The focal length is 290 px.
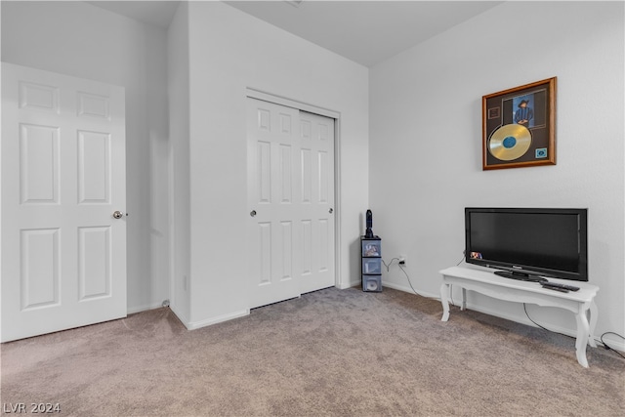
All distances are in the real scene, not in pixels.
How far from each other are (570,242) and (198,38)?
319 cm

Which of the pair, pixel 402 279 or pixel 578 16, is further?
pixel 402 279

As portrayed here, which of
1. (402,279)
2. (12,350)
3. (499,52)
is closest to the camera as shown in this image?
(12,350)

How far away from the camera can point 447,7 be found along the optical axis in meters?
2.56

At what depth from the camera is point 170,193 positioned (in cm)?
277

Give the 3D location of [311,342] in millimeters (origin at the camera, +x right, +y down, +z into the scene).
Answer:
(-11, 968, 2082)

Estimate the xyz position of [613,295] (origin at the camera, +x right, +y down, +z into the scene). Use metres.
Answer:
(2.08, 0.60, 1.99)

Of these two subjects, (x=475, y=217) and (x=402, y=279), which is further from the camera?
(x=402, y=279)

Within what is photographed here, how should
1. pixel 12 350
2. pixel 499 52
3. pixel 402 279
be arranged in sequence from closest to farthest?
1. pixel 12 350
2. pixel 499 52
3. pixel 402 279

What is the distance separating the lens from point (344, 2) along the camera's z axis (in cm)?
251

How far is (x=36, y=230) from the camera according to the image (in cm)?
215

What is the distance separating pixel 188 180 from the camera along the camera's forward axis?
7.57ft

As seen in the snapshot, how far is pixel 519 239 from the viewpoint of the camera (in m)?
2.27

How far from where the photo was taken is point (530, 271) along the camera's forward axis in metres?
2.20

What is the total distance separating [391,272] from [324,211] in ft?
3.57

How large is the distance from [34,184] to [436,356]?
3.11 metres

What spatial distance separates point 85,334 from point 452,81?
12.7ft

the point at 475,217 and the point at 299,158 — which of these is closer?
the point at 475,217

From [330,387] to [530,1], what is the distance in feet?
10.6

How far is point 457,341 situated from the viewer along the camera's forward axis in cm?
209

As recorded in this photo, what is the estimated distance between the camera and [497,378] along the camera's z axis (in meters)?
1.65

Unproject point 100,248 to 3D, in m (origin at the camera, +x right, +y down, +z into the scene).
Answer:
(-1.77, 0.33, 2.40)

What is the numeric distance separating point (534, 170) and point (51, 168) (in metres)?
3.80
